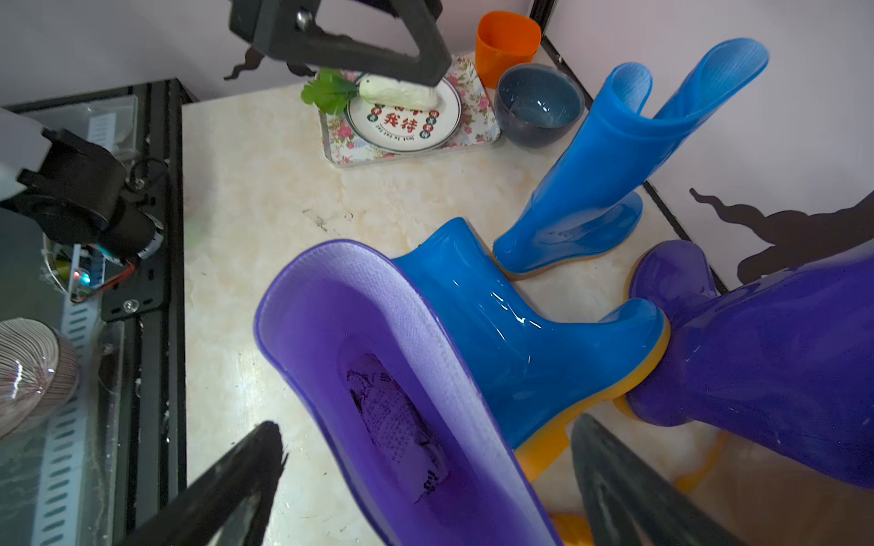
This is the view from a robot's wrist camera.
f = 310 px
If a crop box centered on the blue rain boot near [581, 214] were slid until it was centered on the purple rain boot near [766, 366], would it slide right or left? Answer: Right
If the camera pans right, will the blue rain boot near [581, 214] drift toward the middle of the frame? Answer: Yes
